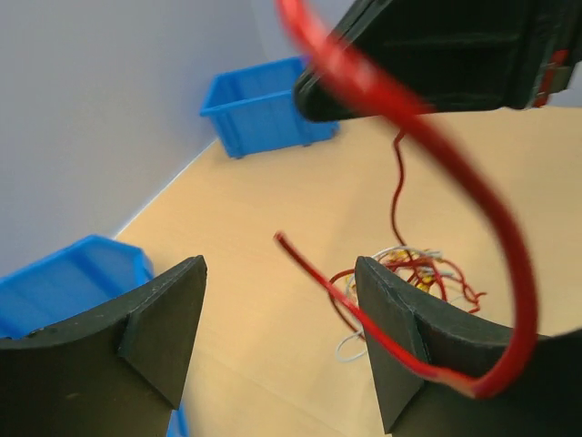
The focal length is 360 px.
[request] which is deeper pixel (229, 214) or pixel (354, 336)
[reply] Looks like pixel (229, 214).
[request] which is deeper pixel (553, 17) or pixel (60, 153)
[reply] Looks like pixel (60, 153).
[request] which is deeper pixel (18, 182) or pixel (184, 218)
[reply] Looks like pixel (184, 218).
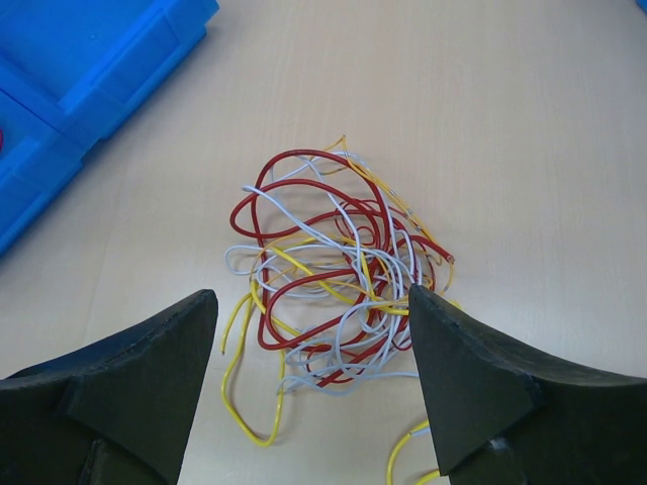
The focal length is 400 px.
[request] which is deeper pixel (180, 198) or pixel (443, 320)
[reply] Looks like pixel (180, 198).
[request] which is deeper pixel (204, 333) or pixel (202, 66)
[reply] Looks like pixel (202, 66).
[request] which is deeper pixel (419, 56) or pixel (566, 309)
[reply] Looks like pixel (419, 56).
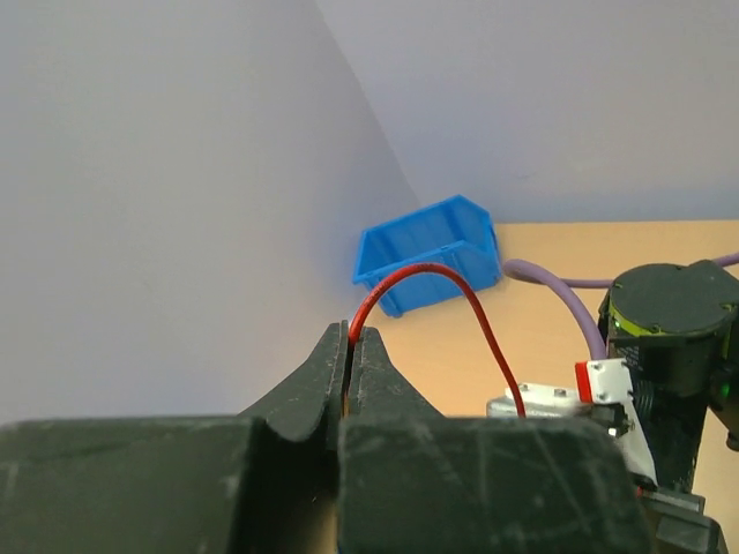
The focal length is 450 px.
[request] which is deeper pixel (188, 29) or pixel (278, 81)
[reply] Looks like pixel (278, 81).
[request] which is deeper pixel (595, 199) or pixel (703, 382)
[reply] Looks like pixel (595, 199).
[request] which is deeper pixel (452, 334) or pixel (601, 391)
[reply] Looks like pixel (452, 334).
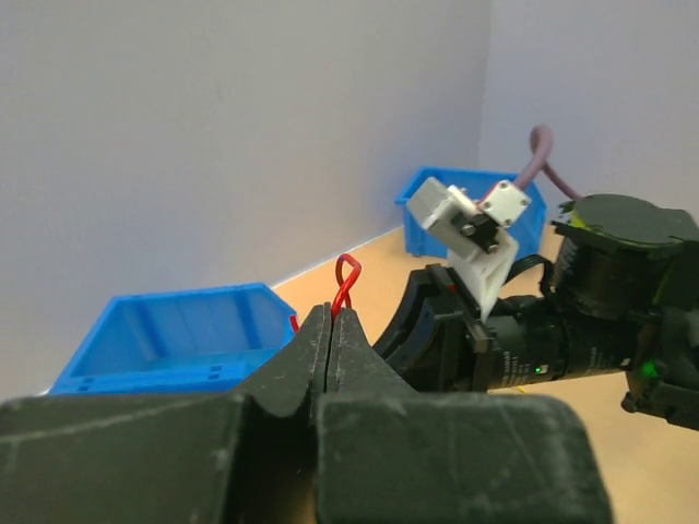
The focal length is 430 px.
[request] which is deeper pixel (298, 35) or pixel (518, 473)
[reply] Looks like pixel (298, 35).
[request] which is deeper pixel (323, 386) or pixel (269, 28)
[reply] Looks like pixel (269, 28).
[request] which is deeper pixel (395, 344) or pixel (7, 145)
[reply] Looks like pixel (7, 145).
